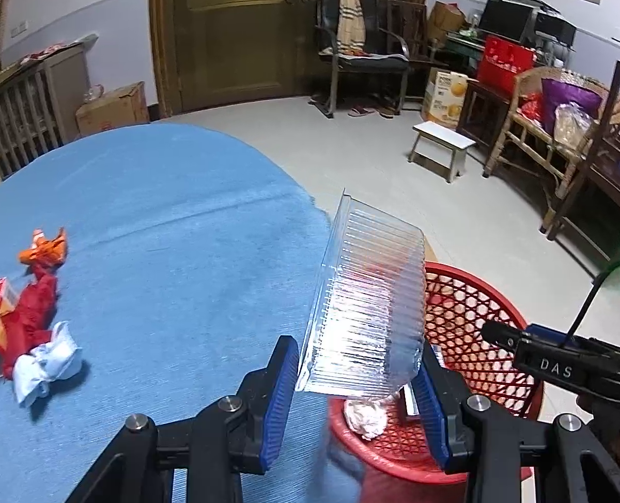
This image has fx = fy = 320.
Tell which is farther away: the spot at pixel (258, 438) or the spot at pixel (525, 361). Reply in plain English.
Depth comparison of the spot at pixel (258, 438) and the spot at pixel (525, 361): the farther is the spot at pixel (525, 361).
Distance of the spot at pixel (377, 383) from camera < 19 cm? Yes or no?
Yes.
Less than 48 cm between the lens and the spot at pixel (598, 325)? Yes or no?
No.
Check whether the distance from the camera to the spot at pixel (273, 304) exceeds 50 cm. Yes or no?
No.
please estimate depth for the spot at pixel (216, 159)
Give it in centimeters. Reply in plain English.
The distance from the camera to the spot at pixel (216, 159) is 42.8 cm.
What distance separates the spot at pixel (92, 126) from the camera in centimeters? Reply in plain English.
Seen from the camera, the spot at pixel (92, 126) lies at a depth of 167.2 cm.
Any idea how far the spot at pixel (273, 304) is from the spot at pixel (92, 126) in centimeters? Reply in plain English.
Between the spot at pixel (273, 304) and the spot at pixel (92, 126), the distance is 224.2 cm.
